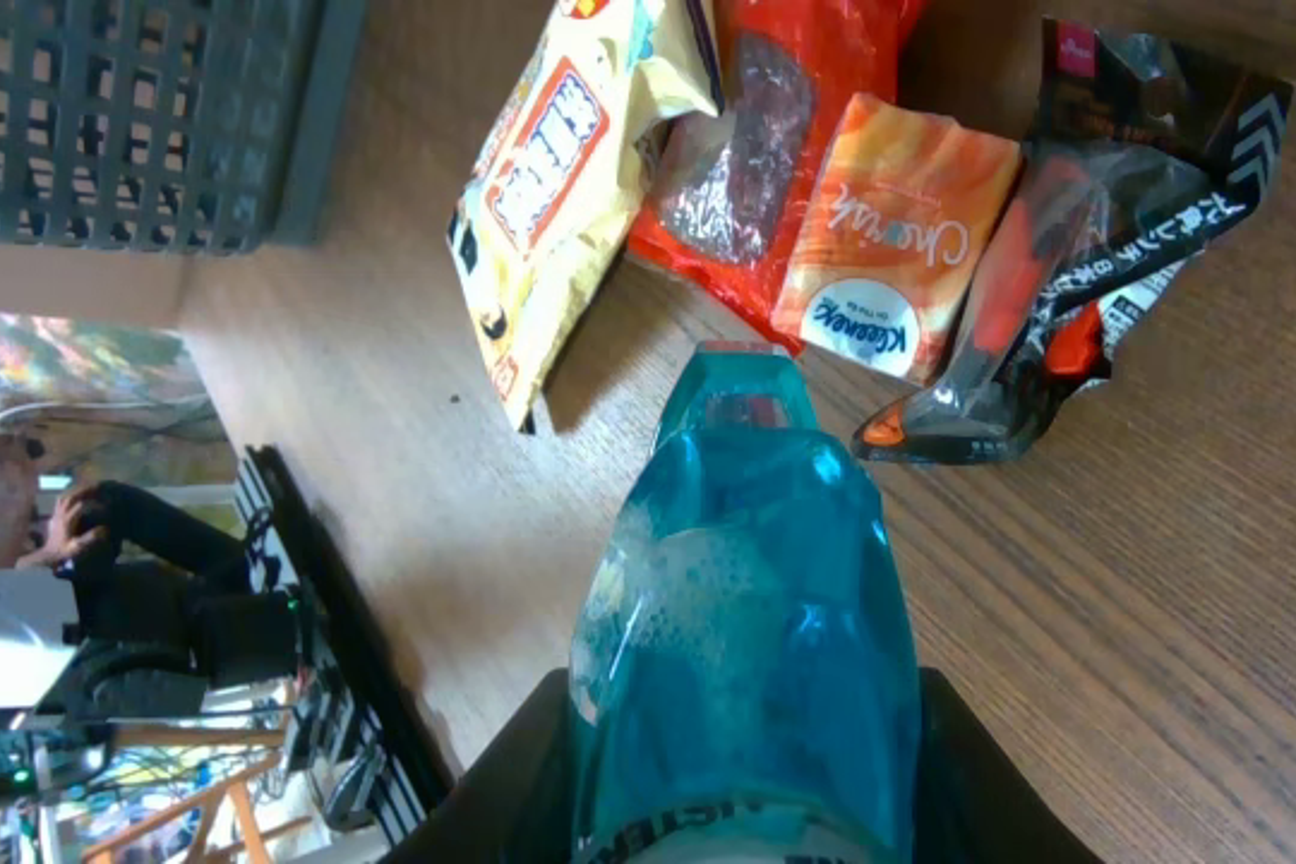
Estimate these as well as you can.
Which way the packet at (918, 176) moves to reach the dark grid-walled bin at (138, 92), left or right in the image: left.
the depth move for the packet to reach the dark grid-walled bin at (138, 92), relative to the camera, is farther
